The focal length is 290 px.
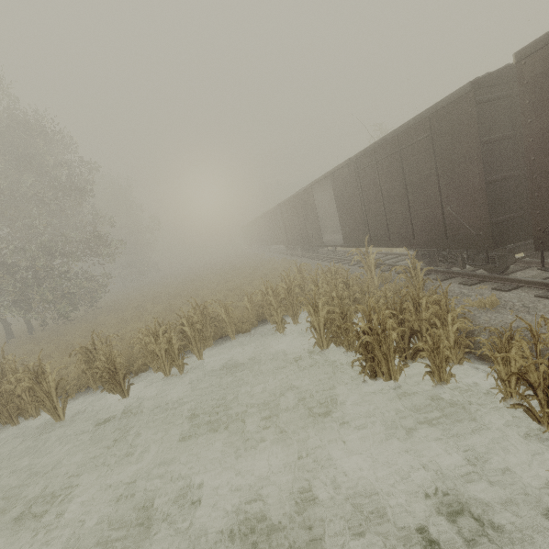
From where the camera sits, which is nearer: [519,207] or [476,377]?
[476,377]

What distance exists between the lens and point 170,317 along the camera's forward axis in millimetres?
14739

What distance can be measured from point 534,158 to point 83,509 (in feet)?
34.0

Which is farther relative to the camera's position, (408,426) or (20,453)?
(20,453)

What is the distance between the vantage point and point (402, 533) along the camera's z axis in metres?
3.56

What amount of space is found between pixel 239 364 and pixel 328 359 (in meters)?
2.73

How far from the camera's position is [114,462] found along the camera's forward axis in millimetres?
6009

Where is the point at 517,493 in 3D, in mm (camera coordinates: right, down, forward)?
(3043, 2754, 3704)

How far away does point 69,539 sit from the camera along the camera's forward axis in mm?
4525

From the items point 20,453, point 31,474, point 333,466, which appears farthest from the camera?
point 20,453

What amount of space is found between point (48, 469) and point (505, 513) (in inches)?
327

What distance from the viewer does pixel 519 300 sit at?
6.66m

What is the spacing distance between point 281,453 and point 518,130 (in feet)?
27.6

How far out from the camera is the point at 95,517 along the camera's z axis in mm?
4833

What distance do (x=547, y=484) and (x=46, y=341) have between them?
2054 cm

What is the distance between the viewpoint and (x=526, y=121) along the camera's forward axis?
5.59 m

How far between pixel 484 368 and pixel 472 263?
286 centimetres

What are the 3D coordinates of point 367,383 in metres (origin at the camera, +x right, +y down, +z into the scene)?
(2.11, 2.49, 6.69)

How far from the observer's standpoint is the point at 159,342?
28.4 ft

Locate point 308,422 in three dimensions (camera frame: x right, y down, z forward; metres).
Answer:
(0.69, 3.00, 5.88)

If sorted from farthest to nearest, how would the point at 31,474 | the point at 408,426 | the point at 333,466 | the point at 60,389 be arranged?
1. the point at 60,389
2. the point at 31,474
3. the point at 408,426
4. the point at 333,466

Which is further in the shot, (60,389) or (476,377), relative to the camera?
(60,389)

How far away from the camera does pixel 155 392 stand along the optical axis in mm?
8370
